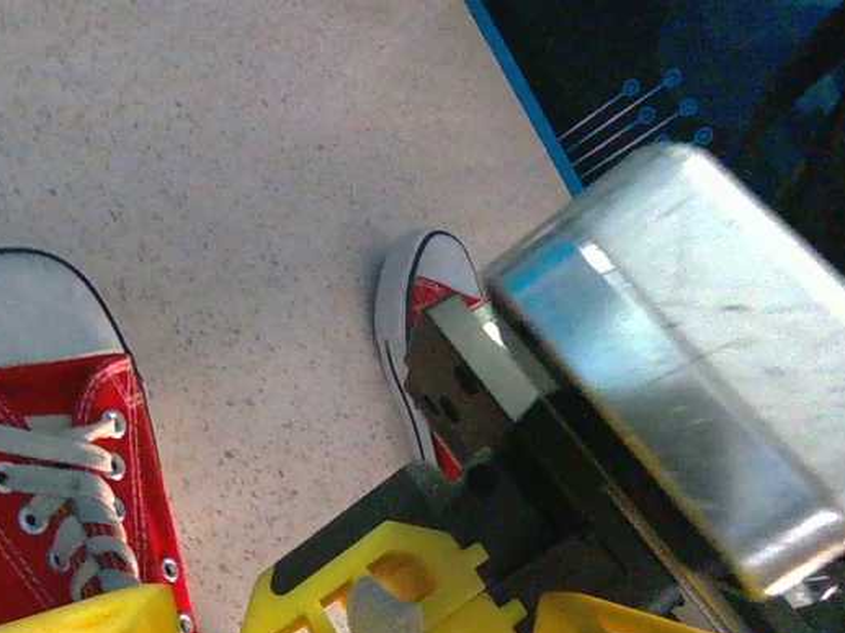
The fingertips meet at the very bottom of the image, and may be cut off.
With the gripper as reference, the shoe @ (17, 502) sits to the left.
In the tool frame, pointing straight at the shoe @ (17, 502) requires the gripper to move down.
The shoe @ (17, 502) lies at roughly 7.9 inches from the camera.
